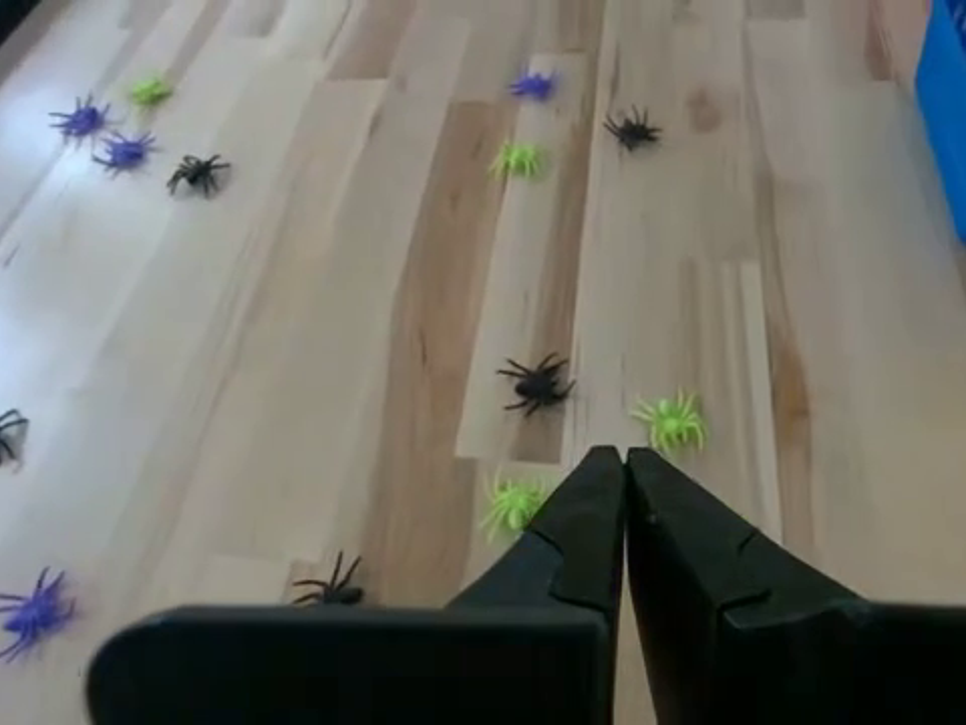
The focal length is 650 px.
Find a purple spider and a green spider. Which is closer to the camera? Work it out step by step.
Purple spider: at (43, 611), depth: about 24.7 cm
Green spider: at (677, 425), depth: about 27.7 cm
Comparison: 24.7 < 27.7
Answer: purple spider
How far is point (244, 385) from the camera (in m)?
0.29
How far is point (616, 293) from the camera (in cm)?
31.4
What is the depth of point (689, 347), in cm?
29.7
